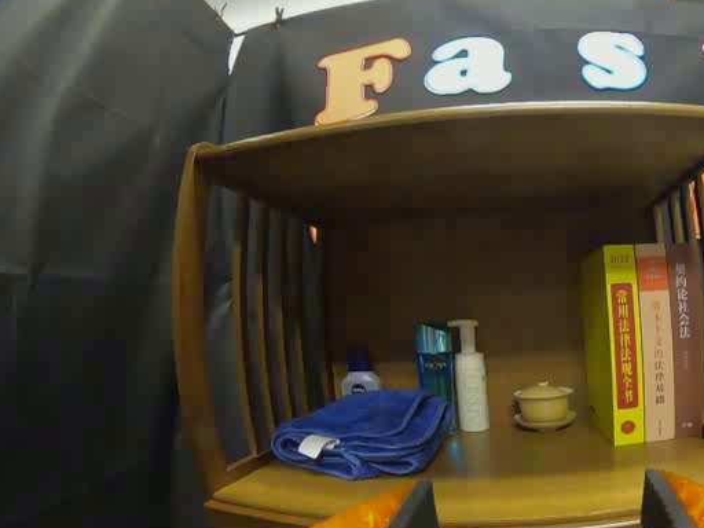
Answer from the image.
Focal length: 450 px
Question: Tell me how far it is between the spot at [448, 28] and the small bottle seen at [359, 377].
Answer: approx. 0.970 m

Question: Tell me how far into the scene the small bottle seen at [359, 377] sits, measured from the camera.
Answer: approx. 0.746 m

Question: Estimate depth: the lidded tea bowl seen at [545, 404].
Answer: approx. 0.591 m

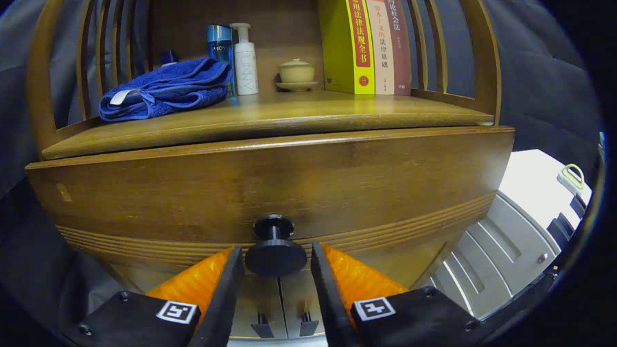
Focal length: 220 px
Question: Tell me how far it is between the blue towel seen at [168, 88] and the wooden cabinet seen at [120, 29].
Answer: approx. 0.296 m

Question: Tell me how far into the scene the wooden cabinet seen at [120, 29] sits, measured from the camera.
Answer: approx. 0.239 m

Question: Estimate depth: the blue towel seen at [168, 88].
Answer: approx. 0.234 m

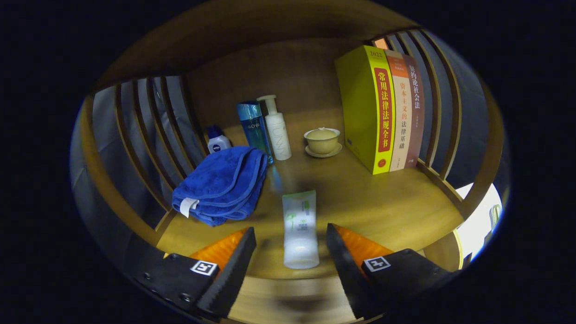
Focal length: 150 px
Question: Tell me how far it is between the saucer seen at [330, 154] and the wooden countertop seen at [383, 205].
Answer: approx. 0.204 m

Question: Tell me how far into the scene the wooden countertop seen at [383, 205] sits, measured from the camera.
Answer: approx. 0.214 m

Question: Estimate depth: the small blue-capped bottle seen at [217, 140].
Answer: approx. 0.416 m

